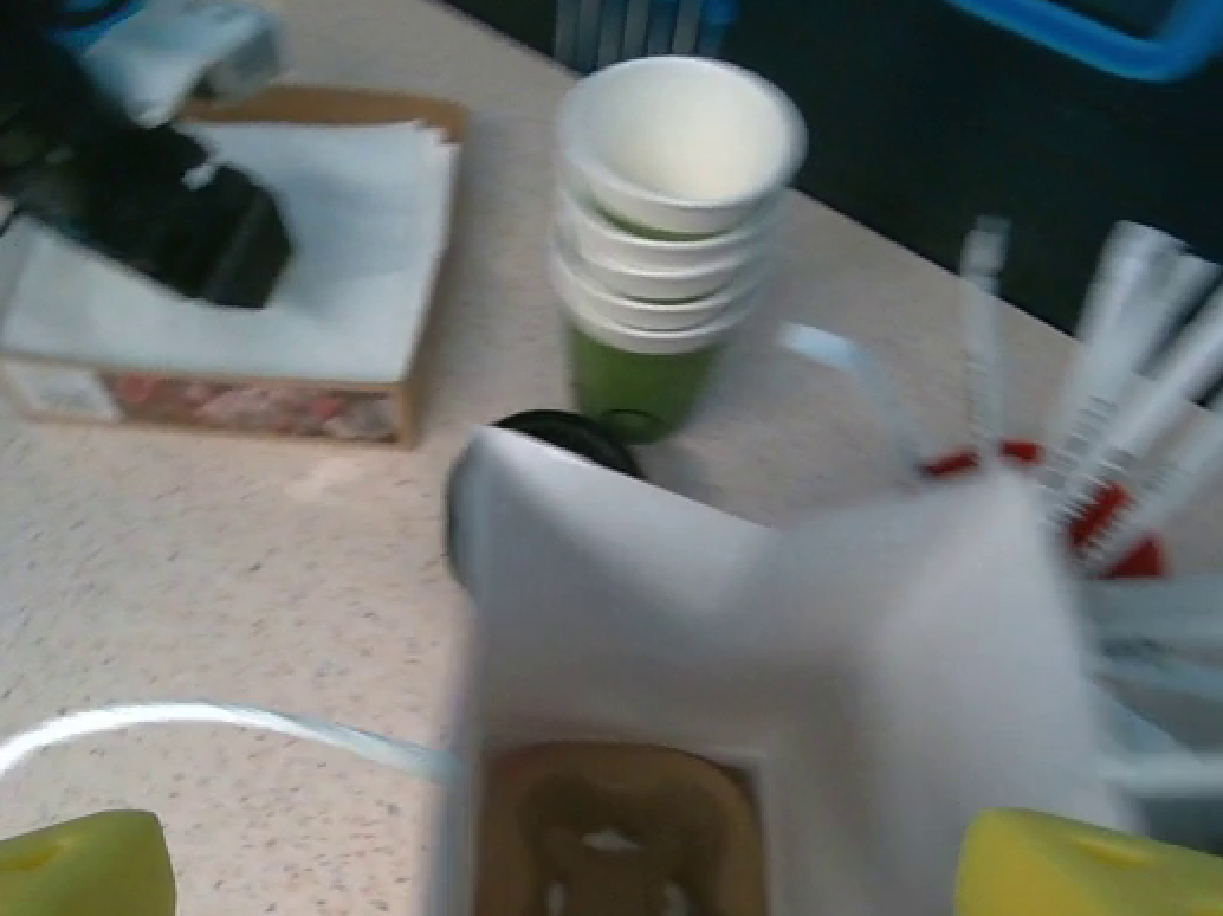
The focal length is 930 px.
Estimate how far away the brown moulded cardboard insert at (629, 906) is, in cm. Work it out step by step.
Real size ~ 10.7 cm
Edge pixels: (476, 906), (767, 906)
Size in the image = 767 - 476 = 291 px
Distance = focal length * real size / size in the image = 930 * 10.7 / 291 = 34.2 cm
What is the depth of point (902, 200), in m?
0.553
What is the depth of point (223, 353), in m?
0.483
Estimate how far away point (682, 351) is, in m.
0.401
